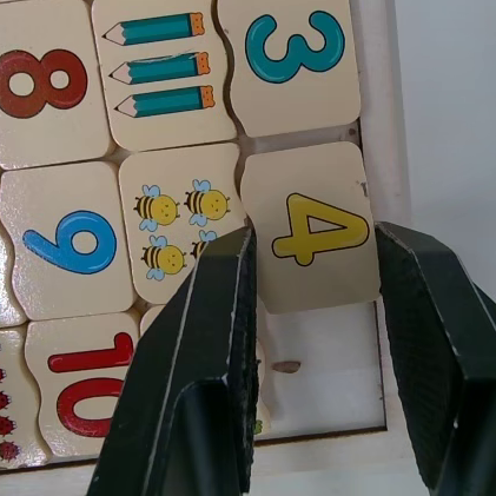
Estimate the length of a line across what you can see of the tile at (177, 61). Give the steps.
True size ≈ 2.7 cm
Edge pixels: (102, 73), (225, 55)
Size in the image = √((225 - 102)² + (73 - 55)²) = 124 px
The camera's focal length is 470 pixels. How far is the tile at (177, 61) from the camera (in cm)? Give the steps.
Distance from the camera = focal length · true size / size in the image = 470 · 2.7 / 124 = 10.2 cm
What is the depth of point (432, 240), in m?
0.087
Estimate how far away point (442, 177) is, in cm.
10.8
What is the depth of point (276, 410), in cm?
11.7
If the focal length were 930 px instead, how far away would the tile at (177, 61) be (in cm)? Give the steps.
Distance from the camera = focal length · true size / size in the image = 930 · 2.7 / 124 = 20.2 cm
